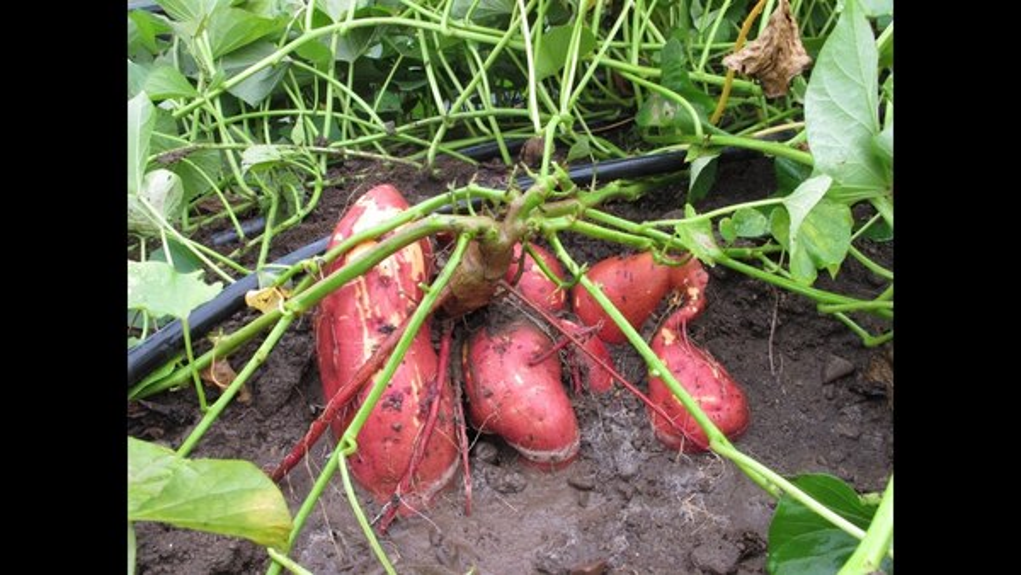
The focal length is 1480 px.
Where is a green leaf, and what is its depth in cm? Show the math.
Pixel: (205, 495)
Edges: (128, 472), (290, 521)
Apparent span = sqrt((290 - 128)**2 + (521 - 472)**2) = 169 px
Real span ~ 8.9 cm
Depth = focal length * real span / apparent span = 1480 * 8.9 / 169 = 77.9 cm
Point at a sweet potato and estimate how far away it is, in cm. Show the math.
Pixel: (359, 342)
Edges: (363, 196), (407, 509)
Apparent span = sqrt((407 - 363)**2 + (509 - 196)**2) = 316 px
Real span ~ 21.5 cm
Depth = focal length * real span / apparent span = 1480 * 21.5 / 316 = 100.7 cm
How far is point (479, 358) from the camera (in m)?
1.038
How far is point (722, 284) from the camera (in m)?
1.116
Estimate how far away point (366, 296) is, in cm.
101.6
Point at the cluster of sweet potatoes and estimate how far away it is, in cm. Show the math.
Pixel: (502, 359)
Edges: (319, 363), (717, 363)
Apparent span = 717 - 319 = 398 px
Real span ~ 27.4 cm
Depth = focal length * real span / apparent span = 1480 * 27.4 / 398 = 101.9 cm
